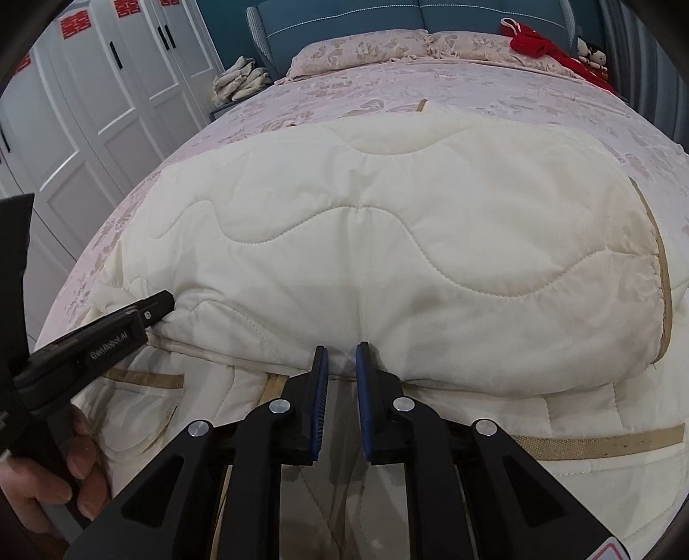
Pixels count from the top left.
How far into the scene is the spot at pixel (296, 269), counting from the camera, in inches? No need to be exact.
The camera is 5 inches from the spot at pixel (296, 269).
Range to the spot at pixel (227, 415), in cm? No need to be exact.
Depth: 11 centimetres.
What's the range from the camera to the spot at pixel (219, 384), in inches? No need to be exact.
The camera is 5 inches from the spot at pixel (219, 384).
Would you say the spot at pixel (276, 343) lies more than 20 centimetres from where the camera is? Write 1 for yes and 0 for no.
0
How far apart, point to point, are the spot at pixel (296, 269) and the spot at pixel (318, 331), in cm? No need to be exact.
Somewhere around 3 centimetres.
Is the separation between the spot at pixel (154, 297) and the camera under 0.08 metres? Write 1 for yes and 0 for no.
0
